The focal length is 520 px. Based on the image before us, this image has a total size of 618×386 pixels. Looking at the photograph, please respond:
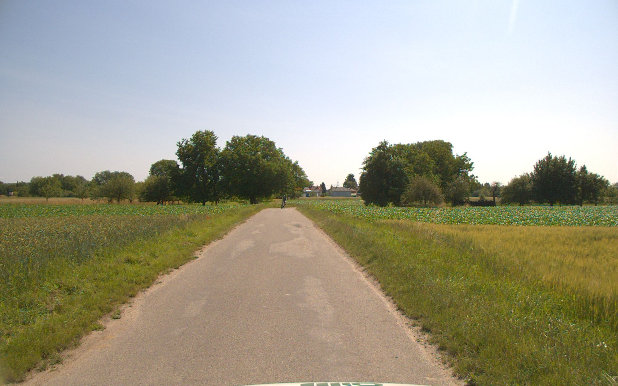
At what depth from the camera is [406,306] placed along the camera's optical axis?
684 centimetres

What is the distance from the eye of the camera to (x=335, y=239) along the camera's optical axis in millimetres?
16386

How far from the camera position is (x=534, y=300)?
6.15 m

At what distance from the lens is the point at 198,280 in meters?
9.31

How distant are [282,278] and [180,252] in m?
4.51

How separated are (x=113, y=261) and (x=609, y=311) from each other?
862cm

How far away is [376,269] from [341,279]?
779 mm

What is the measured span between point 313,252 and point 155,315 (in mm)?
6671

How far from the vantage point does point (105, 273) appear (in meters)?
9.24

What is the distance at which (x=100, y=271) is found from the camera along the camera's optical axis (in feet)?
31.2

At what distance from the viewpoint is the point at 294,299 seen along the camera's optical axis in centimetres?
747

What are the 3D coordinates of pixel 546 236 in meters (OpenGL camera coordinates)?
(7.34, -1.40, -16.42)

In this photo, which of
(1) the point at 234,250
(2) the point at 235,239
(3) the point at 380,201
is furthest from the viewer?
(3) the point at 380,201

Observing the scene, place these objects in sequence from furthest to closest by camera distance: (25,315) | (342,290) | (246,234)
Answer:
(246,234) → (342,290) → (25,315)

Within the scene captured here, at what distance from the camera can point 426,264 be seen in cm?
913

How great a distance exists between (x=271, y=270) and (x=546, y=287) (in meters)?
5.12

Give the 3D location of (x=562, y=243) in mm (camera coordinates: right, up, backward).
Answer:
(7016, -1459, -14671)

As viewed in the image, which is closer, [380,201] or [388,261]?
[388,261]

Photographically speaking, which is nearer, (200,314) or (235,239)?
(200,314)

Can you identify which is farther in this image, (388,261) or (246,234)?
(246,234)

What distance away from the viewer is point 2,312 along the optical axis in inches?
254

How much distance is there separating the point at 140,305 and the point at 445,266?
202 inches

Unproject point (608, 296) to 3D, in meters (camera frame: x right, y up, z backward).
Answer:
(3.28, -1.13, -5.77)
